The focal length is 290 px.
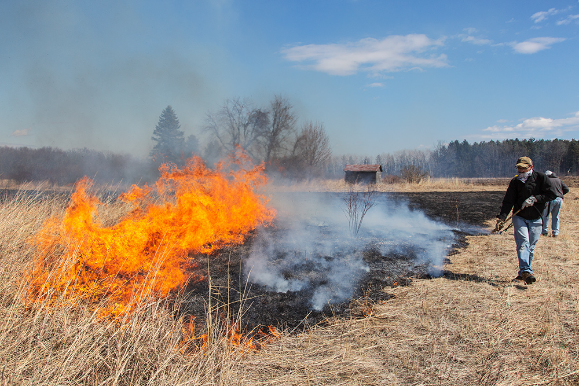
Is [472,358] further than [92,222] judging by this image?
No

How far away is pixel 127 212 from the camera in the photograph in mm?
7195

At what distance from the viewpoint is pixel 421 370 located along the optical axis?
248 centimetres

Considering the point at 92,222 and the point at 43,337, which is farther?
the point at 92,222

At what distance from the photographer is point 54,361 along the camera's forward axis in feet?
6.95

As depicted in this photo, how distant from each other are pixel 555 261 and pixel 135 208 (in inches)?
333

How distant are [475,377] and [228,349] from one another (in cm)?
212

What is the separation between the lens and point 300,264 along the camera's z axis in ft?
17.6

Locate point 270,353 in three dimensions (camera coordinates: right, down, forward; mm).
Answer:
(-184, 1569, 2826)

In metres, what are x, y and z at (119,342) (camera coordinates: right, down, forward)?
(-1.34, 1.19, 2.29)

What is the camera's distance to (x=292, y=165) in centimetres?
2684

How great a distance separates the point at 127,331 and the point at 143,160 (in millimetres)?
17346

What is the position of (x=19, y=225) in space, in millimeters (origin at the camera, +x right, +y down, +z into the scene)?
(-4520, 552, 4836)

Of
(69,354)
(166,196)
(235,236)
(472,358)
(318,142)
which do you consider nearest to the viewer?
(69,354)

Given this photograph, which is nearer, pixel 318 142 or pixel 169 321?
pixel 169 321

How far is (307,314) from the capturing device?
3641 millimetres

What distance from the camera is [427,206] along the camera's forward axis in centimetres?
1302

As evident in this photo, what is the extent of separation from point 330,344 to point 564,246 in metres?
6.02

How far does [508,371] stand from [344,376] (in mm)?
1368

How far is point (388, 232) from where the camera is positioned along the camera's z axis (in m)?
7.80

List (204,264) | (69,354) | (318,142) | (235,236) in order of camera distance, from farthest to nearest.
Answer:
(318,142), (235,236), (204,264), (69,354)

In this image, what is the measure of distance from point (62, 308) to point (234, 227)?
4993 millimetres

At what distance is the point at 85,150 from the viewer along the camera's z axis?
1698cm
